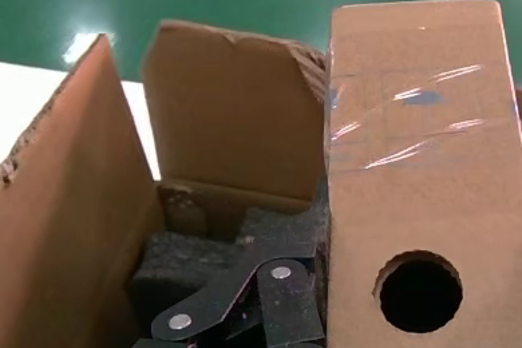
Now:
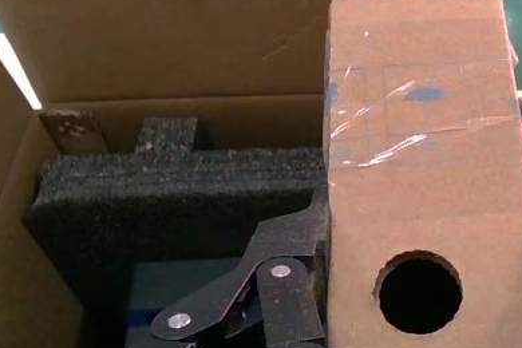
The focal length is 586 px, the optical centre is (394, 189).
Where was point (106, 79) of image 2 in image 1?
[224, 169]
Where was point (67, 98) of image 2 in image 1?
[185, 176]
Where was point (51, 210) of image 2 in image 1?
[150, 285]
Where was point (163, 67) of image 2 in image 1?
[277, 170]
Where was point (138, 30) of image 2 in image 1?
[265, 138]
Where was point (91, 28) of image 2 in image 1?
[225, 129]
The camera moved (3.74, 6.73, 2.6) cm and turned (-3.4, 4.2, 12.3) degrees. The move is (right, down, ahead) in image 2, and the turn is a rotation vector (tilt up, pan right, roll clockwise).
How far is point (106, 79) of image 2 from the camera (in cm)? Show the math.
In image 1: (224, 169)
Lens distortion: small
With the camera's turn undone = (224, 169) rotated by (3.4, -4.2, -12.3) degrees = (172, 176)
Shift in y = 176 - 79 = 97 px
Pixels from centre = 176 - 189 = -13 px
Depth = (focal length * move down - pixels from centre * move ahead) / shift = (586 * 6.73 - (-13) * 2.6) / 97 = (3943.78 - (-33.8)) / 97 = 3977.58 / 97 = 41.0 cm
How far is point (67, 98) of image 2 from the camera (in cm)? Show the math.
In image 1: (185, 176)
Lens distortion: small
With the camera's turn undone = (185, 176) rotated by (3.4, -4.2, -12.3) degrees = (134, 191)
Shift in y = 191 - 98 = 93 px
Pixels from centre = 191 - 189 = 2 px
Depth = (focal length * move down - pixels from centre * move ahead) / shift = (586 * 6.73 - 2 * 2.6) / 93 = (3943.78 - 5.2) / 93 = 3938.58 / 93 = 42.4 cm
